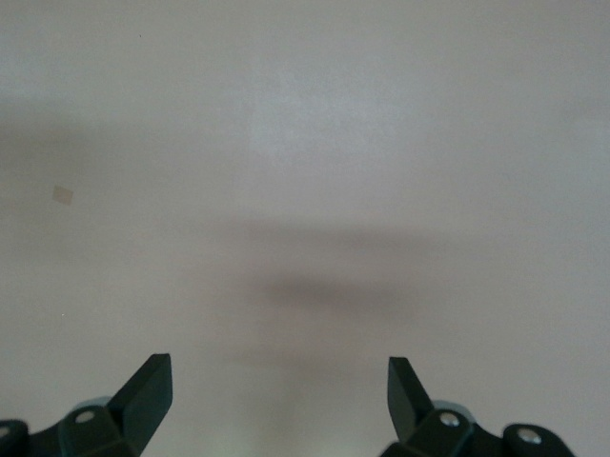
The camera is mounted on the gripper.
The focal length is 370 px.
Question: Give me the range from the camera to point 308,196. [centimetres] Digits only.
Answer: 54.2

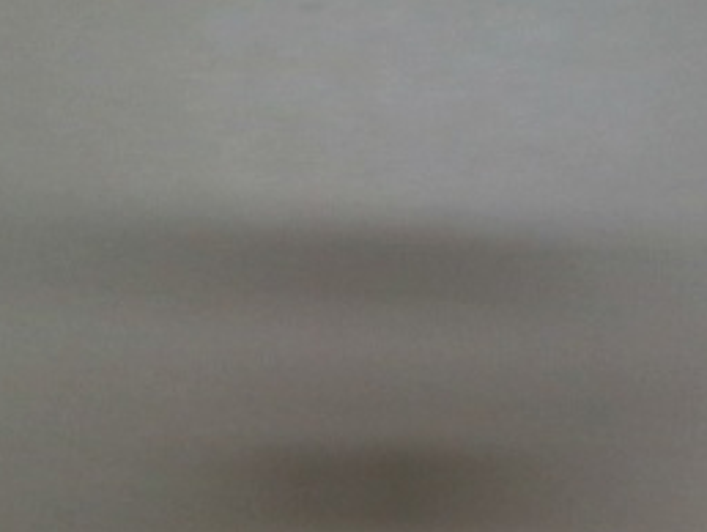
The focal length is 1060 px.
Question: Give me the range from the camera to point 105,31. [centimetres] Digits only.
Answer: 40.8

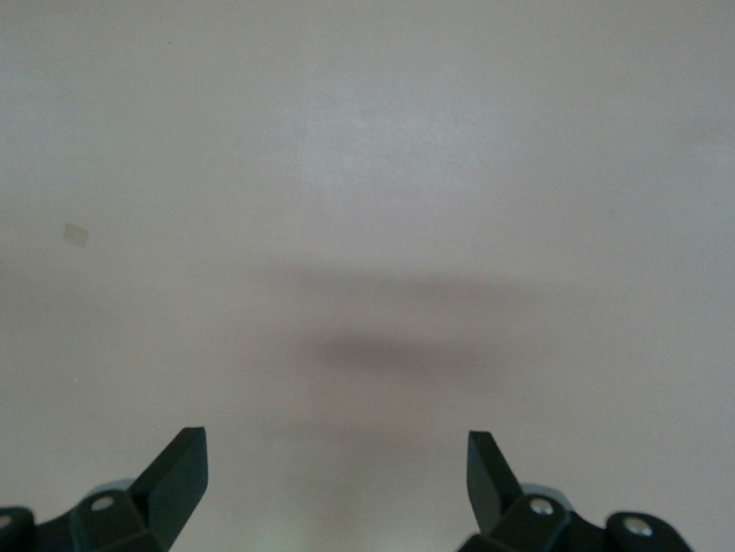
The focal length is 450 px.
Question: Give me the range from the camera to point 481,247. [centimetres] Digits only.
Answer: 53.8

